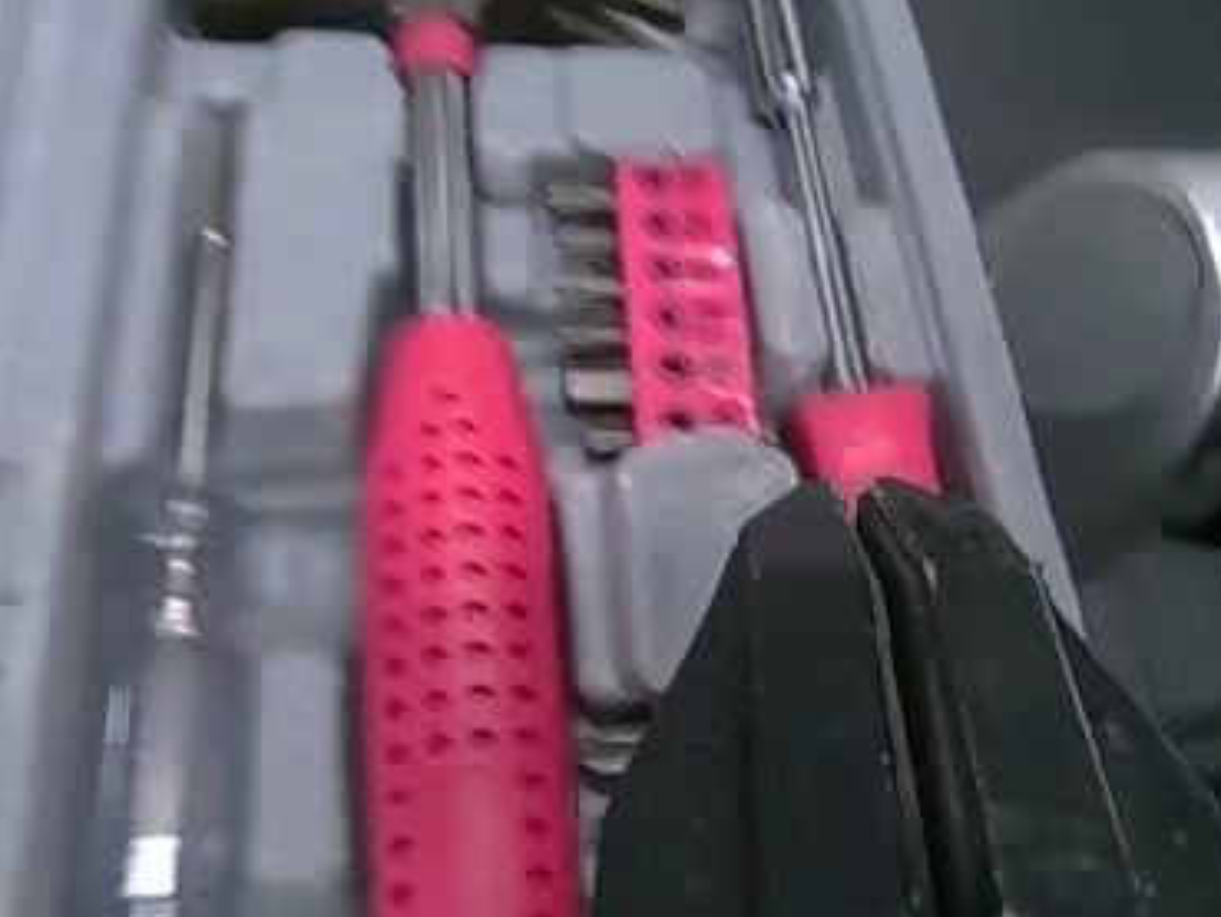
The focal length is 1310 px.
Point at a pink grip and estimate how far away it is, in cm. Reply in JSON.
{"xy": [468, 782], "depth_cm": 12.1}
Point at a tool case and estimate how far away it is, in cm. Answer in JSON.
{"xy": [14, 196], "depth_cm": 15.0}
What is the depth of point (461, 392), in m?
0.144
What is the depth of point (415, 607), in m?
0.130
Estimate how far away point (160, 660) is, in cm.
13.3
